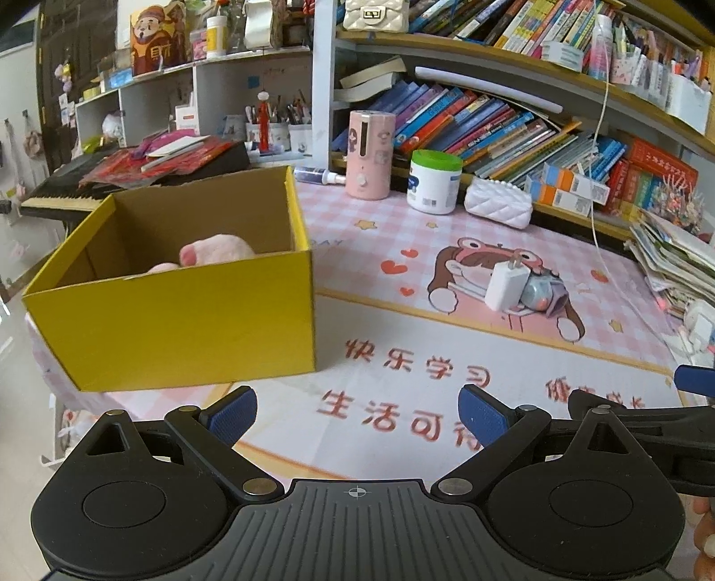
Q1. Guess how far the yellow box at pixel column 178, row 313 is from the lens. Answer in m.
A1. Approx. 0.210 m

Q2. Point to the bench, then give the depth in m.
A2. This photo doesn't show any bench.

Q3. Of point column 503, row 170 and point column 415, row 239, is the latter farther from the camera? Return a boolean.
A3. False

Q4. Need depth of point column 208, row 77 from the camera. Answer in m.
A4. Approx. 0.711 m

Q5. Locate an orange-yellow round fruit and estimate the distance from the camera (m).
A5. I can't find the orange-yellow round fruit in this picture.

